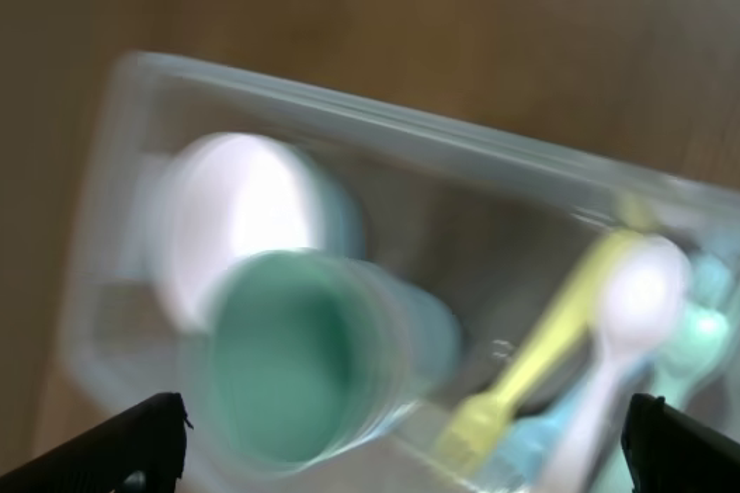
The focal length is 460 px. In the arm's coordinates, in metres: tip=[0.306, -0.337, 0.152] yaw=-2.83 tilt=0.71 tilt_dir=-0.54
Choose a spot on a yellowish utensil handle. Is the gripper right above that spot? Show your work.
Yellowish utensil handle: at (558, 330)
Where the gripper would land: (556, 338)
Error right in the picture: about 0.001 m
Error up in the picture: about 0.004 m
Picture right, in the arm's axes = (cos(yaw), sin(yaw)) = (cos(-2.83), sin(-2.83)) = (-0.952, -0.307)
Picture up, in the arm's axes = (-sin(yaw), cos(yaw)) = (0.307, -0.952)
Move = error right * picture right + error up * picture up = 0.001 * (-0.952, -0.307) + 0.004 * (0.307, -0.952) = (0.000, -0.004) m
New position = tip + move = (0.306, -0.337) + (0.000, -0.004) = (0.306, -0.341) m
Length of the move = sqrt(0.000^2 + (-0.004)^2) = 0.004 m
Lined up (within 0.02 m)? 0.004 < 0.02, so yes
